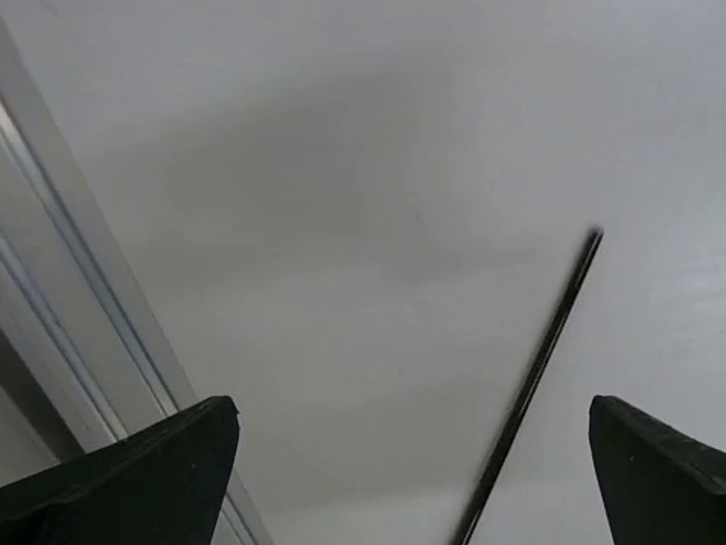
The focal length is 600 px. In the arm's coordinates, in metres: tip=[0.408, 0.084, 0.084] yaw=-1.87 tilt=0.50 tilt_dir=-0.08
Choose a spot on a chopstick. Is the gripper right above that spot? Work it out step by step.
Chopstick: at (509, 433)
Where the gripper would land: (437, 318)
Offset right in the image: about 0.027 m
Offset up in the image: about -0.047 m
Image right, in the arm's axes = (cos(yaw), sin(yaw)) = (cos(-1.87), sin(-1.87)) = (-0.295, -0.956)
Image up, in the arm's axes = (-sin(yaw), cos(yaw)) = (0.956, -0.295)
Move = offset right * image right + offset up * image up = 0.027 * (-0.295, -0.956) + (-0.047) * (0.956, -0.295) = (-0.053, -0.012) m
Goal = tip + move = (0.408, 0.084) + (-0.053, -0.012) = (0.355, 0.072) m
Length of the move = sqrt((-0.053)^2 + (-0.012)^2) = 0.054 m
Lined up (within 0.02 m)? 0.054 >= 0.02, so no
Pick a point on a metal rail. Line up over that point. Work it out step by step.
Metal rail: at (78, 337)
Where the gripper would land: (437, 318)
Offset right in the image: about -0.149 m
Offset up in the image: about -0.017 m
Image right, in the arm's axes = (cos(yaw), sin(yaw)) = (cos(-1.87), sin(-1.87)) = (-0.295, -0.956)
Image up, in the arm's axes = (-sin(yaw), cos(yaw)) = (0.956, -0.295)
Move = offset right * image right + offset up * image up = -0.149 * (-0.295, -0.956) + (-0.017) * (0.956, -0.295) = (0.028, 0.147) m
Goal = tip + move = (0.408, 0.084) + (0.028, 0.147) = (0.436, 0.231) m
Length of the move = sqrt(0.028^2 + 0.147^2) = 0.150 m
Lined up before the move (within 0.02 m)? 0.150 >= 0.02, so no
